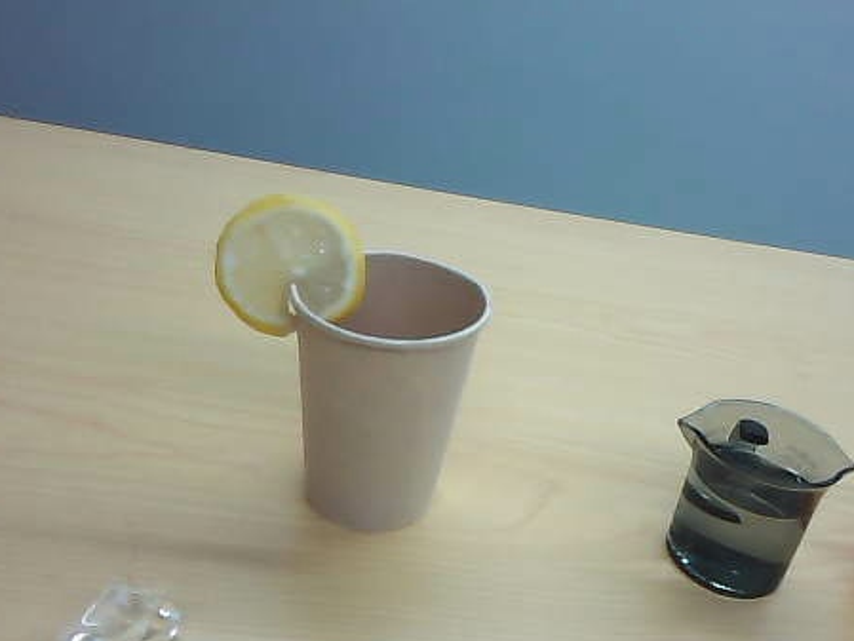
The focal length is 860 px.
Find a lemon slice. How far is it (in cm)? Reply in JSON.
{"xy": [288, 261], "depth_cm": 30.4}
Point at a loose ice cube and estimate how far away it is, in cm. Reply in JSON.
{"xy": [118, 630], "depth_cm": 28.0}
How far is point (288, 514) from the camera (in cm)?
34.1
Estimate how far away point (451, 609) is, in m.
0.314
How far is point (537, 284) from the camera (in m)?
0.574
